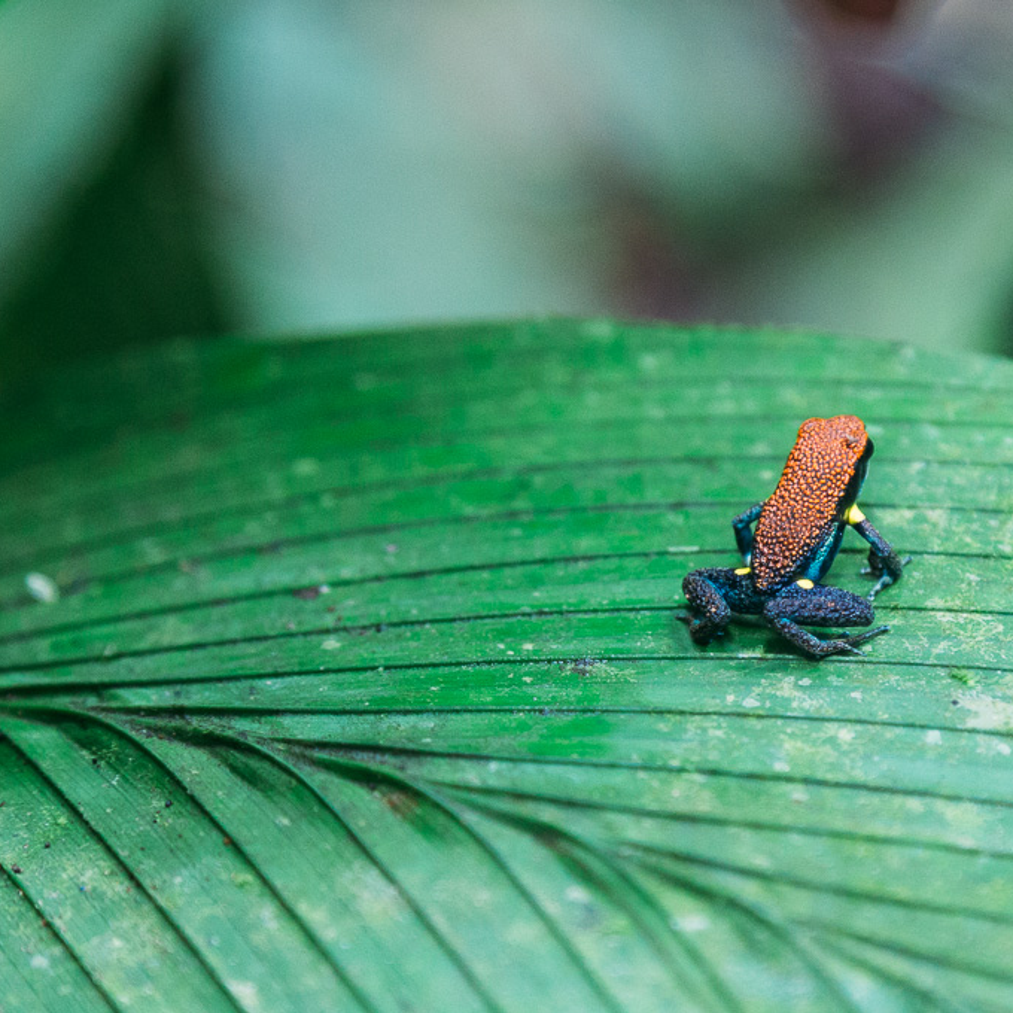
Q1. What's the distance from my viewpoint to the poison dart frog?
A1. The depth is 158 mm.

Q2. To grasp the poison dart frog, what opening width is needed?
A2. Best guess: 14 mm.

